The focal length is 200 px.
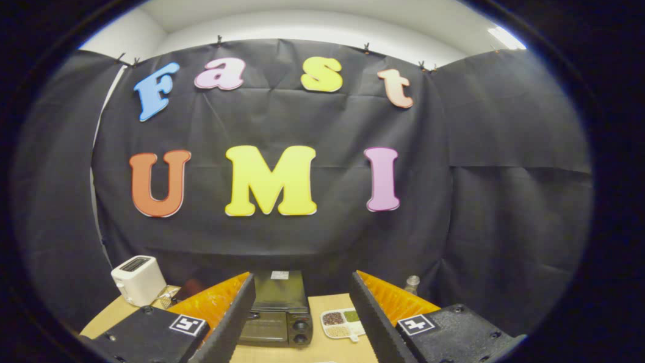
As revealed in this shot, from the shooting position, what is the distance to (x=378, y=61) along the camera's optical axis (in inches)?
33.54

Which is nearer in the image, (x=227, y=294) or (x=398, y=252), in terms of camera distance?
(x=227, y=294)

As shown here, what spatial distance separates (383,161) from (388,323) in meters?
0.80

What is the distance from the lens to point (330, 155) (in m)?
0.78

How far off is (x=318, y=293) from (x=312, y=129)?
0.79 m

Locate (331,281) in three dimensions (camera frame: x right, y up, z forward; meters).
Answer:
(0.048, -0.483, 0.732)

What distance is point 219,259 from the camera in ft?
2.06

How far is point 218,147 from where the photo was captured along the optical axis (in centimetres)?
67.8

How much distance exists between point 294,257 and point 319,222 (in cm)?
18.6

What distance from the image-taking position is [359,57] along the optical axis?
2.712 ft

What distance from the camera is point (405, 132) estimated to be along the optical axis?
0.84 m

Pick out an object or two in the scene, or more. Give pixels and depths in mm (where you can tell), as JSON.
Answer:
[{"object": "toaster oven", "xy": [276, 308], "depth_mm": 331}, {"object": "white toaster", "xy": [137, 279]}, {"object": "white divided dish", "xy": [343, 324], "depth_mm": 448}, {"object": "small clear jar", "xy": [412, 283]}]

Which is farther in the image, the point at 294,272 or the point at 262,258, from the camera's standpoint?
the point at 262,258

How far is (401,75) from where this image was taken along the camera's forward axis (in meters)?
0.87

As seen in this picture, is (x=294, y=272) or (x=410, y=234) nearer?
(x=294, y=272)

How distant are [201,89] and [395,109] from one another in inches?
35.46

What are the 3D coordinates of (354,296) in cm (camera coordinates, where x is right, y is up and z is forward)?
(2.7, -10.0, 12.4)

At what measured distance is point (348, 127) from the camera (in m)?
0.80
